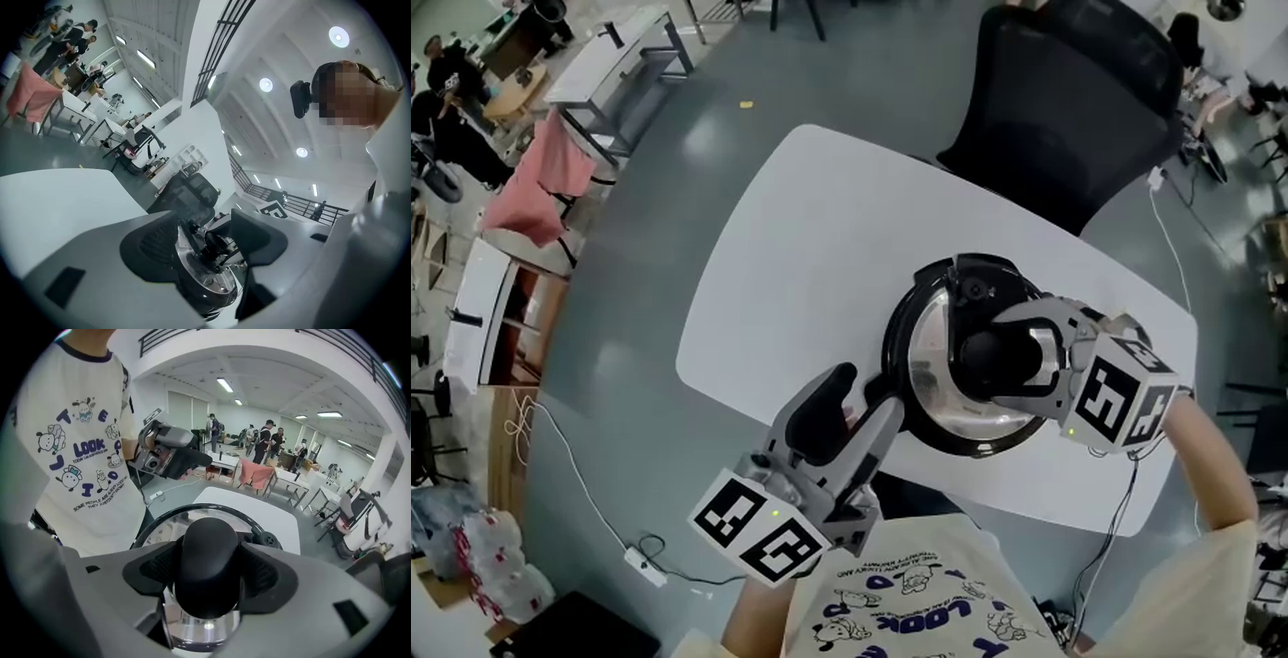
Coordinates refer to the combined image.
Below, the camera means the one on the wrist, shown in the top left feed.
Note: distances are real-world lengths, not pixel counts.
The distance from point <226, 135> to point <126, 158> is 9.66 m.
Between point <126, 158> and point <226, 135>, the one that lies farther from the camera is point <226, 135>.
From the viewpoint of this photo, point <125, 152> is 1.67 m away.
